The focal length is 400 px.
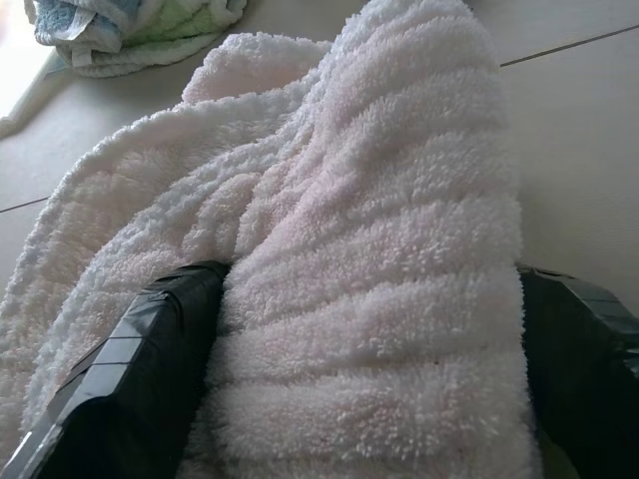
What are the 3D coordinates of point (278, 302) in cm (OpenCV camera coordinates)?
(-0.7, 1.1, 7.5)

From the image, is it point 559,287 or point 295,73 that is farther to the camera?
point 295,73

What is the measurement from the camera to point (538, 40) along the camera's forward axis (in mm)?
127

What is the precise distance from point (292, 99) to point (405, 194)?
6.3 cm

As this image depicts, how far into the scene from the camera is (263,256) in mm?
83

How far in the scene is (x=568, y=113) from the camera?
107mm

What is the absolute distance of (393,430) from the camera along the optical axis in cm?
5.6

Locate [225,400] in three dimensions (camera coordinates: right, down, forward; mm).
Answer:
(-17, 30, 74)

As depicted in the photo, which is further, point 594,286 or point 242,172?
point 242,172

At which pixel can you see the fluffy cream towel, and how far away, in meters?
(380,239), 0.064 meters

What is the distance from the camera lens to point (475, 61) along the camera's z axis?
6.6 cm

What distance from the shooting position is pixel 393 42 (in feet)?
0.225

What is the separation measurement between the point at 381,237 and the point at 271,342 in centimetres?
2.8

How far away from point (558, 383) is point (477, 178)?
0.038 metres

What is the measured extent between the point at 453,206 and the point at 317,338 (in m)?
0.031

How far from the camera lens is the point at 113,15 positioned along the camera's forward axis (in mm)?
217

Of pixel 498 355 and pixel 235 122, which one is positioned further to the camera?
pixel 235 122

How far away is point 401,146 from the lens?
0.066 metres
